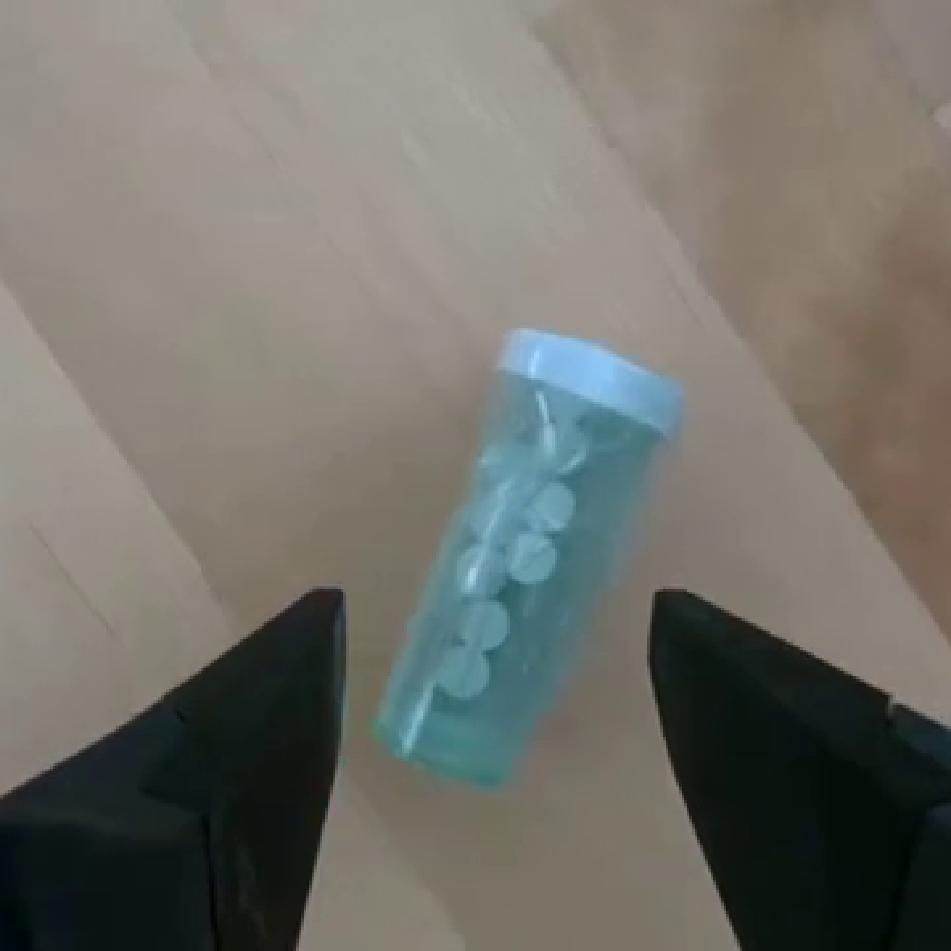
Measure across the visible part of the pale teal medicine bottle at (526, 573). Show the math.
Physical size ≈ 6.4 cm
Endpoints: (456, 777), (603, 350)
Size in the image = sqrt((603 - 456)^2 + (777 - 350)^2) = 452 px
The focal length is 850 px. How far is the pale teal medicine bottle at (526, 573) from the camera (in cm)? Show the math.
Depth = focal length * physical size / size in the image = 850 * 6.4 / 452 = 12.0 cm
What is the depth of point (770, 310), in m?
0.139
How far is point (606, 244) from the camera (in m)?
0.139
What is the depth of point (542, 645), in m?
0.121
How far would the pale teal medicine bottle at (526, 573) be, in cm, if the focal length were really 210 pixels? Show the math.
Depth = focal length * physical size / size in the image = 210 * 6.4 / 452 = 3.0 cm
